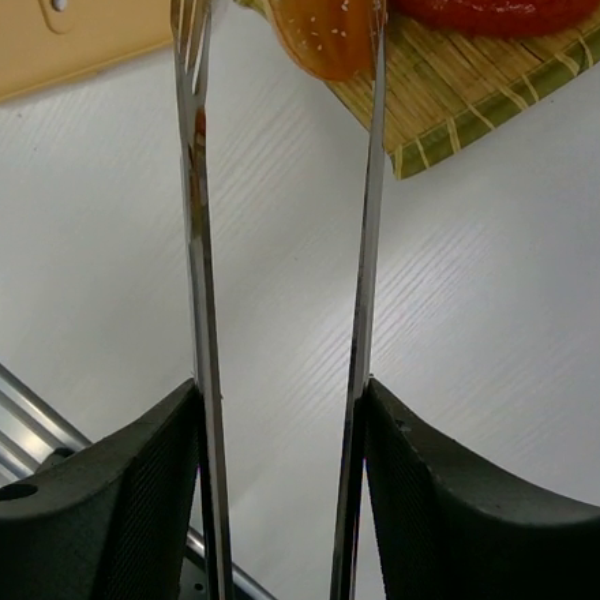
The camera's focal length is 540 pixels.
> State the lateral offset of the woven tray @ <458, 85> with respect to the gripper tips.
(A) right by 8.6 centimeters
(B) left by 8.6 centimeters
A
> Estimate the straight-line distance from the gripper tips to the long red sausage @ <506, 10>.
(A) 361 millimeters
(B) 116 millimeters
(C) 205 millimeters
C
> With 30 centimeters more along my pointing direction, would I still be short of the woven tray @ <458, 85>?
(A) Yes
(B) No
B
